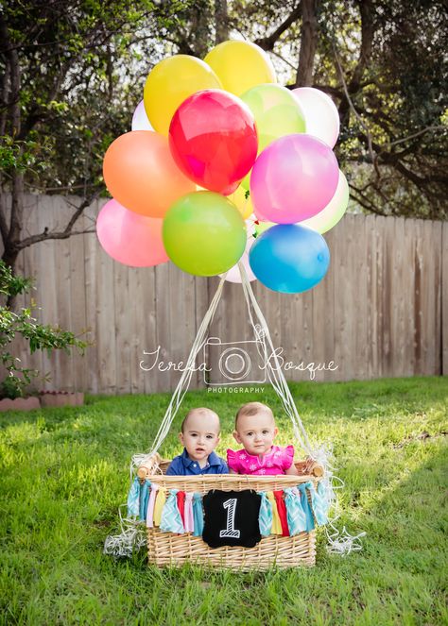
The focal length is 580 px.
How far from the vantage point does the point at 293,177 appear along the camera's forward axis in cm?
210

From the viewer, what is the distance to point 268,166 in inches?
84.0

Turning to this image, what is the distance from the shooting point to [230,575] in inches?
84.4

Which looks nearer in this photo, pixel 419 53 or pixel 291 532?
pixel 291 532

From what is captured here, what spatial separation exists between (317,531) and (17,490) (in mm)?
1457

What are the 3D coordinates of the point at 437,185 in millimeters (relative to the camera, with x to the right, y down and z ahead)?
(2977, -1782, 8047)

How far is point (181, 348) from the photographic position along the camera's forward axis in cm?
548

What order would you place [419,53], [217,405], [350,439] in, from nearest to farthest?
[350,439], [217,405], [419,53]

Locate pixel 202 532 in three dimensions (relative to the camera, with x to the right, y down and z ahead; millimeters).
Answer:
(-81, 841, 2201)

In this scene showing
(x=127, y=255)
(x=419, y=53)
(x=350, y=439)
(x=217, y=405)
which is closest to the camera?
(x=127, y=255)

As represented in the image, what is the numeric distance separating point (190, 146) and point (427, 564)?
1795mm

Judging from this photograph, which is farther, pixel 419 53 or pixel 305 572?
pixel 419 53

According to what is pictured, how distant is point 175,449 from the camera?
3.53 metres

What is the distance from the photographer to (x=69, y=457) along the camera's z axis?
3324 mm

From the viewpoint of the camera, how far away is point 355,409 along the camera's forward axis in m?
4.68

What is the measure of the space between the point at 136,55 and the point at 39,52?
116cm

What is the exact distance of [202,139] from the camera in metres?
2.00

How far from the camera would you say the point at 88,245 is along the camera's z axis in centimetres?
513

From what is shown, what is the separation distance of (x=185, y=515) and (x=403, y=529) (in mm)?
1014

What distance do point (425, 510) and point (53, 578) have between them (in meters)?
1.70

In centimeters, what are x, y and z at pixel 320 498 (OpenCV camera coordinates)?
(37, 71, 221)

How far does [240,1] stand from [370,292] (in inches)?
146
